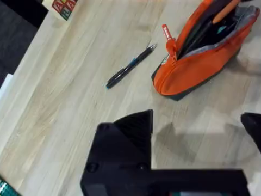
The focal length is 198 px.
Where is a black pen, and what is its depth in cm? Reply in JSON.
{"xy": [131, 65], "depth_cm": 43.4}
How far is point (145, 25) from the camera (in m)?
0.461
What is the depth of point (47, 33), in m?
0.522
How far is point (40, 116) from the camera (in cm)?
46.2
